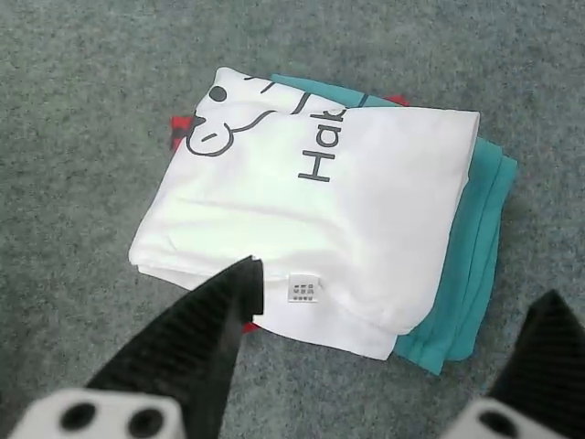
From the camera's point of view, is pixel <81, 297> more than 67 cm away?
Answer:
No
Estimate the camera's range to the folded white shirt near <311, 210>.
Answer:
The camera is 21 cm from the folded white shirt near <311, 210>.
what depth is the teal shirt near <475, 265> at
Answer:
The depth is 23 cm.
